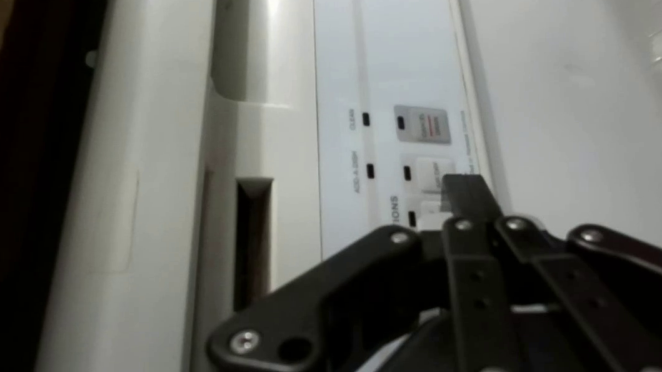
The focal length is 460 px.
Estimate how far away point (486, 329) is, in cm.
8.0
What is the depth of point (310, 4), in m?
0.195
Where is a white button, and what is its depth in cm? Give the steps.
Pixel: (432, 167)
Edges: (435, 158), (435, 192)
Size in pixels = 192 - 158 = 34 px
Physical size ~ 1.4 cm
Depth = focal length * physical size / size in pixels = 460 * 1.4 / 34 = 18.9 cm
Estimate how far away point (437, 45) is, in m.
0.215
